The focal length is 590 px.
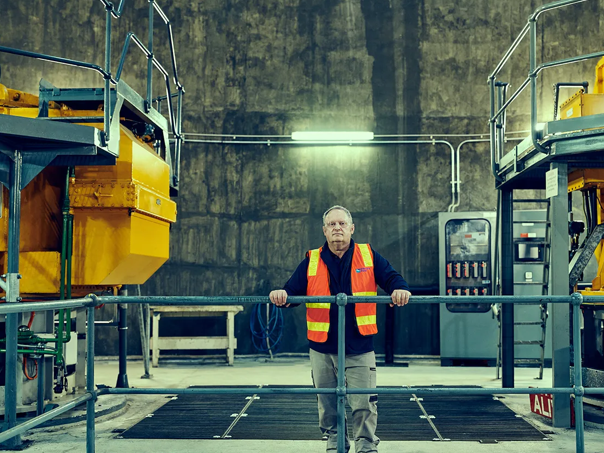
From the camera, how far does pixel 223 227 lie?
36.6 feet

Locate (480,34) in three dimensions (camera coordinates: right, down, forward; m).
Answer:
(3.36, -3.62, 11.07)

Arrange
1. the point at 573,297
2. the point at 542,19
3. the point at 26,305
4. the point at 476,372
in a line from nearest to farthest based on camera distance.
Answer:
the point at 26,305 < the point at 573,297 < the point at 476,372 < the point at 542,19

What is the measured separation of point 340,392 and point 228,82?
27.9ft

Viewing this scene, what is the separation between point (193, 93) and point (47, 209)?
5751mm

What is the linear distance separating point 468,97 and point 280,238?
4.41m

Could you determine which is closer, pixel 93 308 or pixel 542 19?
pixel 93 308

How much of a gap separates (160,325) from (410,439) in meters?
6.72

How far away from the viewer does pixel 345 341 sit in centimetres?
436

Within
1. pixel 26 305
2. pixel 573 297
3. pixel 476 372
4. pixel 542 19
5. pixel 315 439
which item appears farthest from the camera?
pixel 542 19

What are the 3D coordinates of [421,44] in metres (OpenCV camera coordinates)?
(2.26, -3.43, 11.14)

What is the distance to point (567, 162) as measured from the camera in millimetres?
5860

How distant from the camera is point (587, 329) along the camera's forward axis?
264 inches

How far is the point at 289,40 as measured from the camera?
1127 centimetres

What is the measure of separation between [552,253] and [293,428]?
9.95ft

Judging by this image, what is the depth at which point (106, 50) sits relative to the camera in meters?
5.19

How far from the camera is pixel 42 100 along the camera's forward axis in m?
5.75

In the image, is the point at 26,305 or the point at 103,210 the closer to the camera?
the point at 26,305

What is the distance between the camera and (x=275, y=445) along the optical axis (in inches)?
198

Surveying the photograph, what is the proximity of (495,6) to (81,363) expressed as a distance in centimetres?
937

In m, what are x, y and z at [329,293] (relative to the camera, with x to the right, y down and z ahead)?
(0.21, 0.50, 4.42)

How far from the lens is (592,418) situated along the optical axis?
5741 mm

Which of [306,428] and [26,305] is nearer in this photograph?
[26,305]
